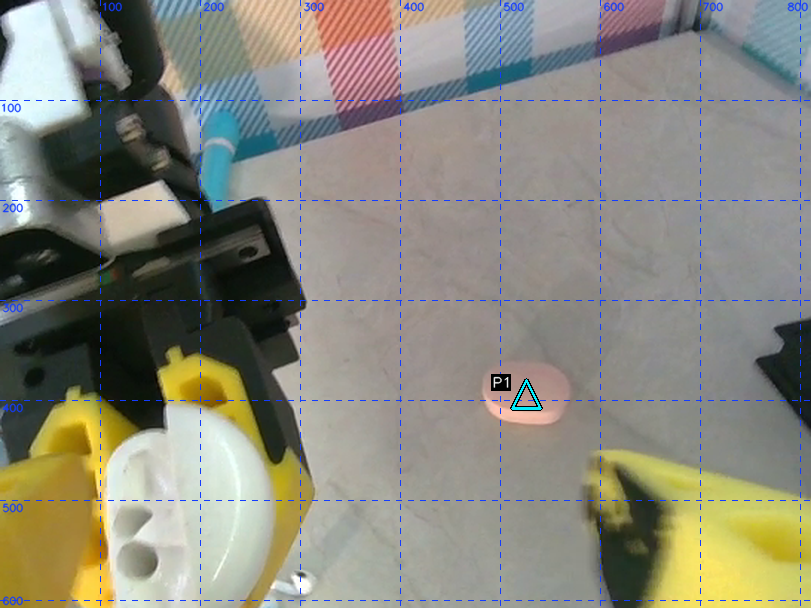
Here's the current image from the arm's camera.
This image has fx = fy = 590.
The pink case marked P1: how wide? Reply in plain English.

5.9 cm, roughly.

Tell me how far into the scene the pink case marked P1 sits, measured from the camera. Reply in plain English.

It's 40.6 cm away.

